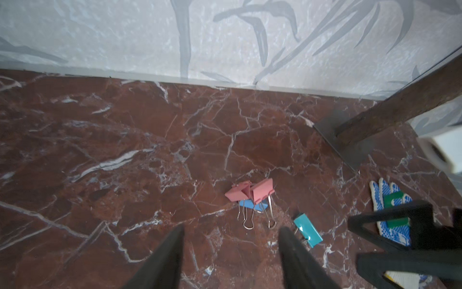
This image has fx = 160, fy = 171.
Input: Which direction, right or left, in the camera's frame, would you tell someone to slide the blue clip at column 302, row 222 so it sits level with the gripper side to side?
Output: left
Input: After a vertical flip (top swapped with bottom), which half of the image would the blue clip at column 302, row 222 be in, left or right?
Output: right
